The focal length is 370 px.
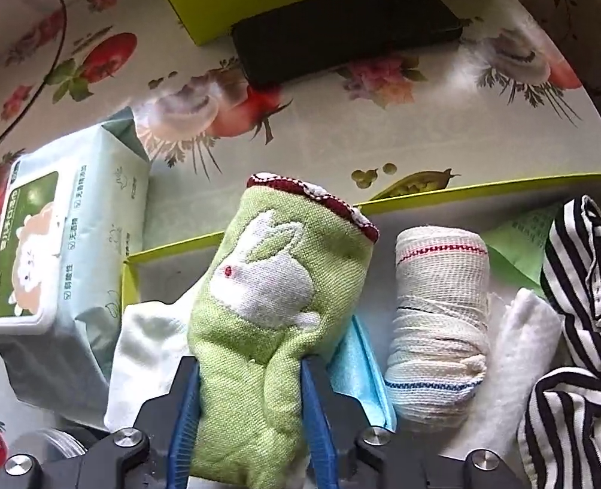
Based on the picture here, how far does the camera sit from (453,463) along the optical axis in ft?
0.236

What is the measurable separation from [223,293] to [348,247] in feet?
0.145

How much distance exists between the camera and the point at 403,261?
14.2 centimetres

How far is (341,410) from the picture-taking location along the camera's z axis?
88 millimetres

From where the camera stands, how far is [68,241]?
15.1cm

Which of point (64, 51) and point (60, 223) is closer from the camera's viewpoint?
point (60, 223)

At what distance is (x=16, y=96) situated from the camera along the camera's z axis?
0.311 meters

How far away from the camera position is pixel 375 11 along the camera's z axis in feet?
0.752

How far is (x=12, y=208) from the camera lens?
16.5 centimetres

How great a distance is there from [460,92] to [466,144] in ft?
0.131

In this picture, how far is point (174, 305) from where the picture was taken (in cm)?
14.7

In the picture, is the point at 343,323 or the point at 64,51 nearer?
the point at 343,323

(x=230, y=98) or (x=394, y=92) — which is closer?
(x=394, y=92)

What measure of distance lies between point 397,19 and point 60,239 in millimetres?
256

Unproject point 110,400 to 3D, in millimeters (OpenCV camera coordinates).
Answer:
(-82, 69, 136)

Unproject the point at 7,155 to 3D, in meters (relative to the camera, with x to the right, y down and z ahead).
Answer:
(-0.291, -0.098, 0.278)

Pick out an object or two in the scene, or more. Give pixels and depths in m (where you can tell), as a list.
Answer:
- striped cloth (589, 296)
- white cloth (146, 362): 0.141 m
- rolled white bandage (437, 326): 0.127 m
- rolled green cloth (269, 338): 0.115 m

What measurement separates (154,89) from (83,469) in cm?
27.2
